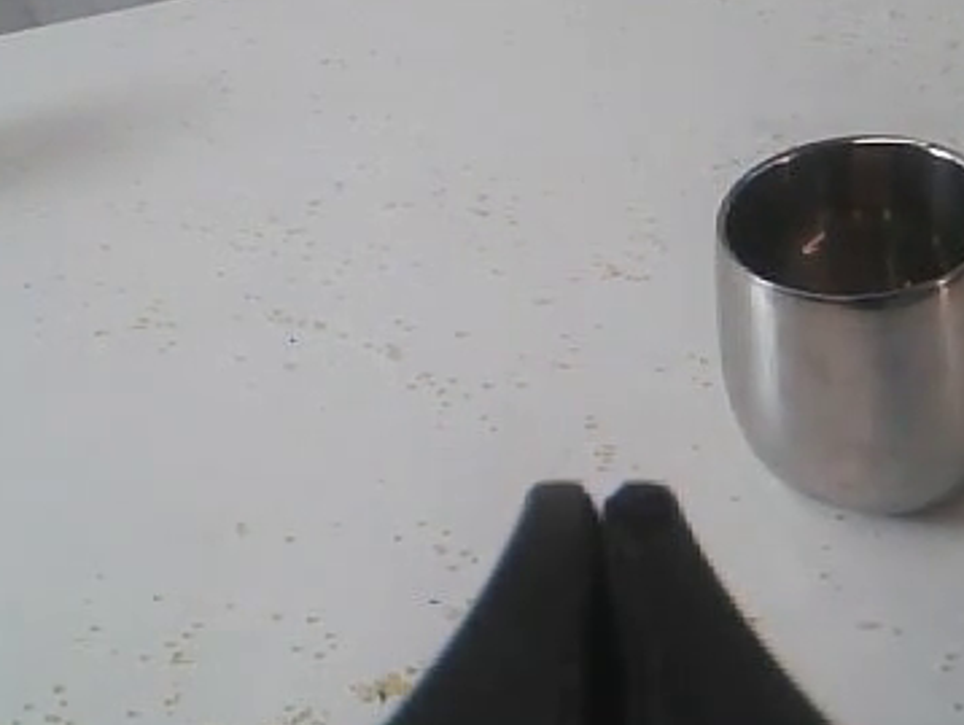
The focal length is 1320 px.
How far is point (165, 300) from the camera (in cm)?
46.2
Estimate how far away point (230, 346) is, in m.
0.431
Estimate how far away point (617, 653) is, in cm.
9.0
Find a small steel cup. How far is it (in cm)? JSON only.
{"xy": [828, 381], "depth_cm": 29.4}
